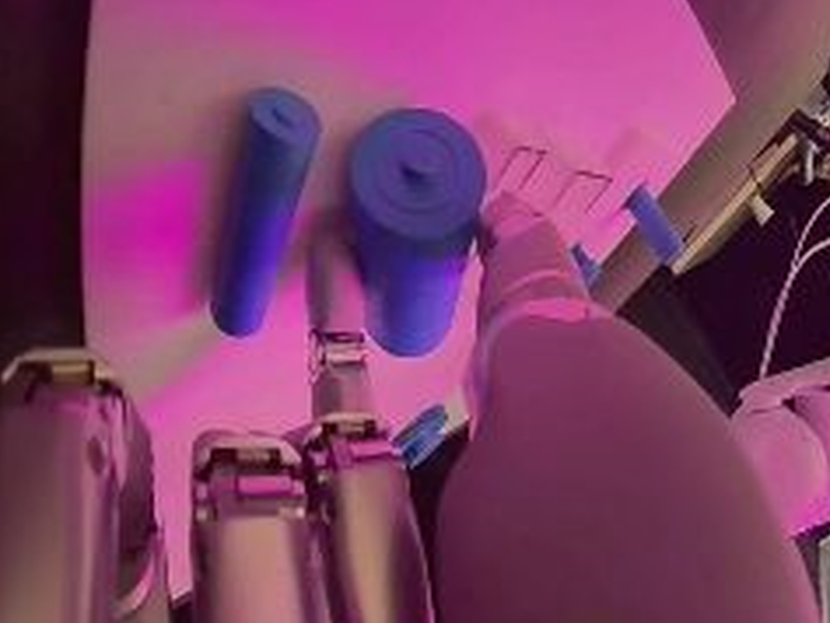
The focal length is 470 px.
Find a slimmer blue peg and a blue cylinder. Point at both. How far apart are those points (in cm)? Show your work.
Slimmer blue peg: at (260, 201), depth ~ 8.3 cm
Blue cylinder: at (415, 222), depth ~ 10.7 cm
Difference in the image plane ~ 2.8 cm
Depth difference = 10.7 - 8.3 = 2.4 cm
Straight-line distance = sqrt(difference in the image plane**2 + depth difference**2) = sqrt(2.8**2 + 2.4**2) = 3.7 cm
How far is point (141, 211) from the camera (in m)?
0.08
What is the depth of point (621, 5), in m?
0.13
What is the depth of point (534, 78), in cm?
13.2
